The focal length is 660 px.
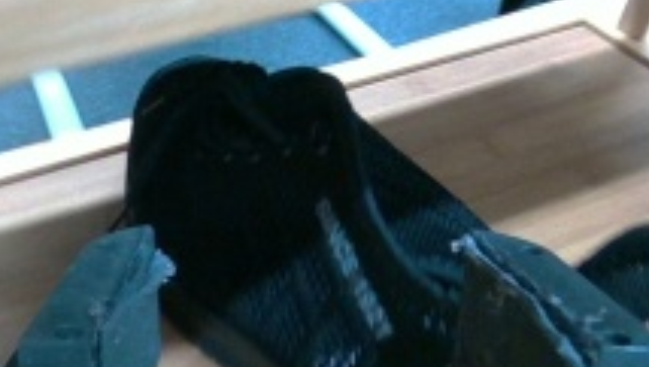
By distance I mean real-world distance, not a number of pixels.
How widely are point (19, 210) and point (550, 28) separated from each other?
334mm

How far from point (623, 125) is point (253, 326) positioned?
0.256 meters

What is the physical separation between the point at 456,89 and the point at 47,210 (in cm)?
23.1

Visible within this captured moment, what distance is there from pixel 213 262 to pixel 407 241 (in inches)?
2.47

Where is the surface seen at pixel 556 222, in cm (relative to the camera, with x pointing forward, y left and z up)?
(31.3, -10.4, -1.9)

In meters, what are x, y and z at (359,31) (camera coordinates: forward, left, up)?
(1.668, -0.079, 0.367)

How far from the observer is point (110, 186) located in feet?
1.011

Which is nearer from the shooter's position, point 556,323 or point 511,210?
point 556,323

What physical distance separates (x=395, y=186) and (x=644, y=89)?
24.4 centimetres

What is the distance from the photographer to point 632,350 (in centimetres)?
7.0

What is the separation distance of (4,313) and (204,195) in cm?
10.8

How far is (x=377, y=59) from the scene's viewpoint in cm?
40.3

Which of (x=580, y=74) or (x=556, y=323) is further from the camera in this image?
(x=580, y=74)

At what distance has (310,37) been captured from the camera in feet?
5.453

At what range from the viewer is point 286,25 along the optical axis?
1.702m

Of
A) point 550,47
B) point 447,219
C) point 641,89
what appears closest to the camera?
point 447,219

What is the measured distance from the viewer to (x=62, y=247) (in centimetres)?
27.8

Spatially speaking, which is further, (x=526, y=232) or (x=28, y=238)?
(x=526, y=232)

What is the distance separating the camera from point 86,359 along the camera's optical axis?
0.218ft

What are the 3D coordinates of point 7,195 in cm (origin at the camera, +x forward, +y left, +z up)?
(29.8, 15.1, -0.5)

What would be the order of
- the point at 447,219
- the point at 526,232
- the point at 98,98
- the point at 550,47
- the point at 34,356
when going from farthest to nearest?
the point at 98,98
the point at 550,47
the point at 526,232
the point at 447,219
the point at 34,356

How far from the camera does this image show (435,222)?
0.692ft

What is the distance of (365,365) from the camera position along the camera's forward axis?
174mm
